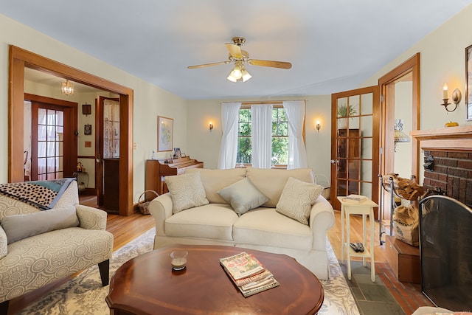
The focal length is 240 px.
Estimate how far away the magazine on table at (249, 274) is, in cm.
139.8
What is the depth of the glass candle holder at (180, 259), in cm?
150.5
